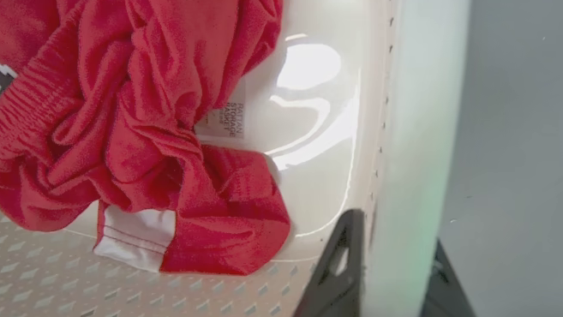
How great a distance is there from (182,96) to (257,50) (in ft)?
0.181

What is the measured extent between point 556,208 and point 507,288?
79 mm

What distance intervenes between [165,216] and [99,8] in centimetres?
10.4

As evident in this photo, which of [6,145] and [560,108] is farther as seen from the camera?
[560,108]

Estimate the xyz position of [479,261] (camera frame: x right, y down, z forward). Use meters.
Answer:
(0.165, 0.086, 0.323)

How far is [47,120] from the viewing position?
0.201m

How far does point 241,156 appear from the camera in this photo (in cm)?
24.7

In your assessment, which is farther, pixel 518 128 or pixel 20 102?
pixel 518 128

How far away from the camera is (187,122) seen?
0.710ft

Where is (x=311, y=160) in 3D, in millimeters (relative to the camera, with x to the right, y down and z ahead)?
(17, 1, 244)

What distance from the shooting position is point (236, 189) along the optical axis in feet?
0.795

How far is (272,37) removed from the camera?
23.8 centimetres

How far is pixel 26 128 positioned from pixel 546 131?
320mm

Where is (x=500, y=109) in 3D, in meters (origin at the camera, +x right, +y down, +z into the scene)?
(0.170, -0.041, 0.306)

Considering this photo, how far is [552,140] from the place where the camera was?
0.291m

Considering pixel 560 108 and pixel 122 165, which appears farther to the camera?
pixel 560 108

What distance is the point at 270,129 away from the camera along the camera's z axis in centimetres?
25.2

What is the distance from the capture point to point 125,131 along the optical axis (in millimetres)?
205

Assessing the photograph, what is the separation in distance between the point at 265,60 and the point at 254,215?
87 mm

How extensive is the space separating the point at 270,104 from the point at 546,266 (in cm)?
25.1

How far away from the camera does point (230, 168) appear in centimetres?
24.4
